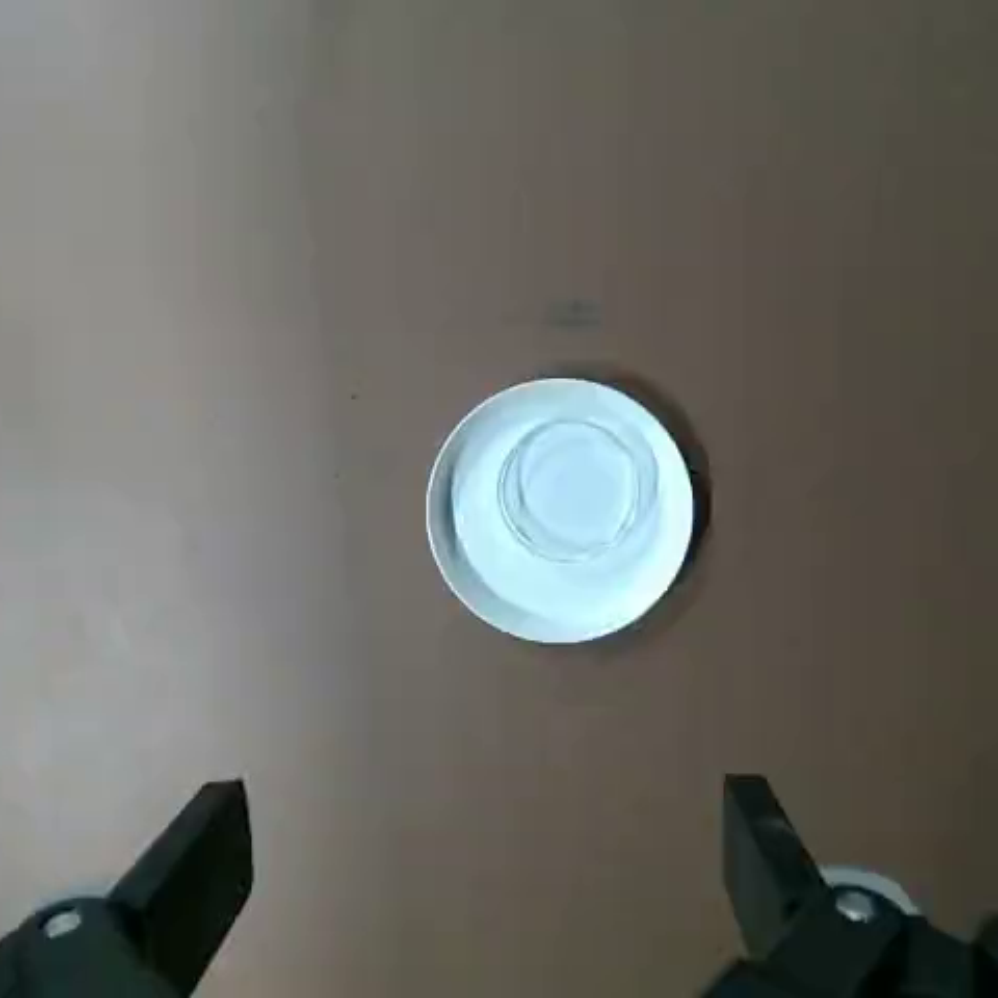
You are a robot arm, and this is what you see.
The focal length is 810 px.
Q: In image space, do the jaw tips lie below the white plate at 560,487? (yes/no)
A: yes
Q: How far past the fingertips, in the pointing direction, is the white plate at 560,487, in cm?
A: 41.9cm
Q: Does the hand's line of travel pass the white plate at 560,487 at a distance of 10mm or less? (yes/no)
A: no
